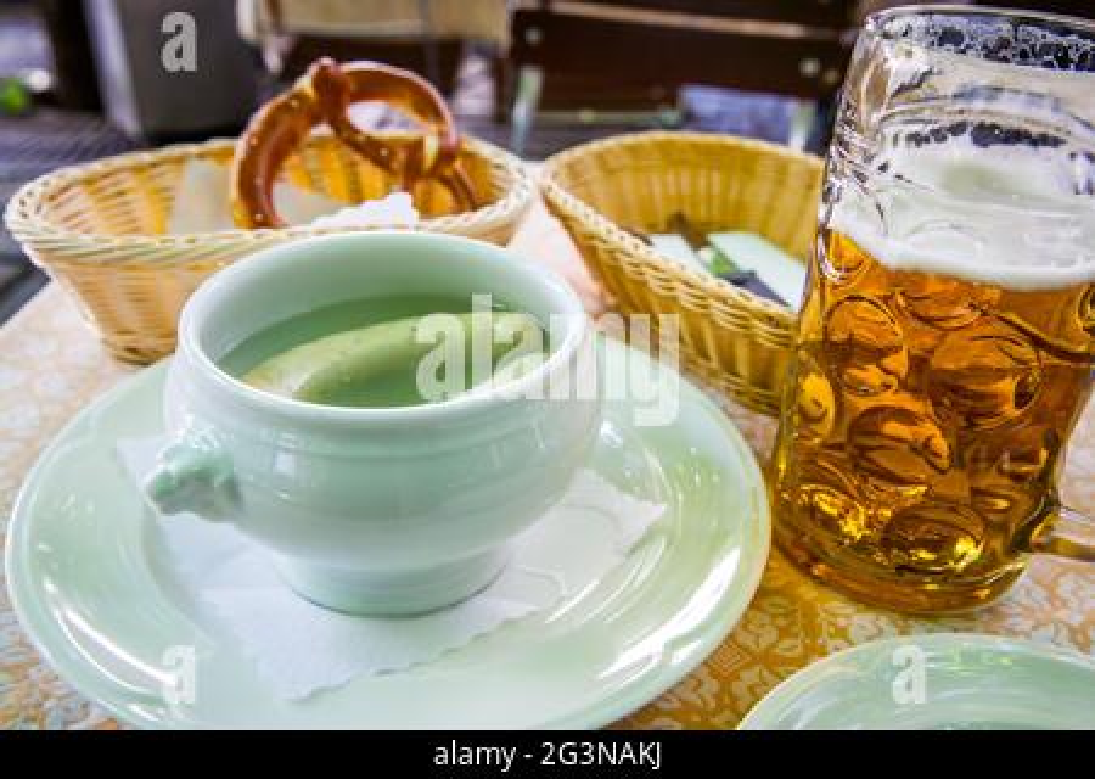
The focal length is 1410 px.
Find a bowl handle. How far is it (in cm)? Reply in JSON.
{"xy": [193, 478], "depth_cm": 42.9}
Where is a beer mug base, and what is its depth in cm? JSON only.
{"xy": [894, 580], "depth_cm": 50.5}
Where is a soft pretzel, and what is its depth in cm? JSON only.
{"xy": [332, 110], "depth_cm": 74.4}
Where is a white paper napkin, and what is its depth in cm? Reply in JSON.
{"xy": [385, 643], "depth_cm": 45.5}
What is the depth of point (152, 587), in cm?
46.8
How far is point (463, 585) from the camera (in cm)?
47.1
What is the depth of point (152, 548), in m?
0.487
